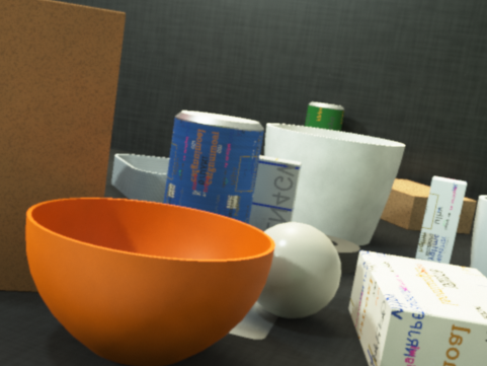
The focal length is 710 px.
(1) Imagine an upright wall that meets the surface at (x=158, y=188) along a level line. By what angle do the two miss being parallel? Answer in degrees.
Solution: 0
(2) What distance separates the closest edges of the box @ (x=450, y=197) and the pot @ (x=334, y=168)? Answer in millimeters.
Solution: 64
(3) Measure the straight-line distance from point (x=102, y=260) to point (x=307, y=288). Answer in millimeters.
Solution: 172
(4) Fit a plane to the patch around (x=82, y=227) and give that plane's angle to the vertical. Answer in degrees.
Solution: 9
